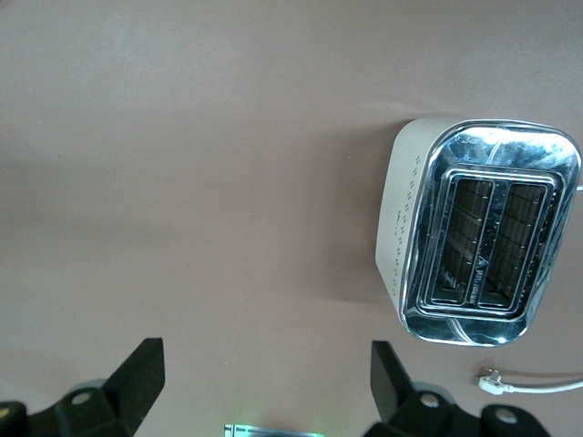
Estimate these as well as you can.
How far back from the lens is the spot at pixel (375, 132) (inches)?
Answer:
It's 20 in away.
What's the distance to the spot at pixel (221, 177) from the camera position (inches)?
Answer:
That's 21 in.
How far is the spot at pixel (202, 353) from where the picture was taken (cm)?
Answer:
Somewhere near 63 cm.
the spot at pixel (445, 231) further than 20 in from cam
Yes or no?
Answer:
No.
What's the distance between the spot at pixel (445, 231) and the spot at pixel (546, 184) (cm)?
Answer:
It's about 10 cm.
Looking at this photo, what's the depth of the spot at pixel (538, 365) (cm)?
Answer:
Depth: 61 cm.
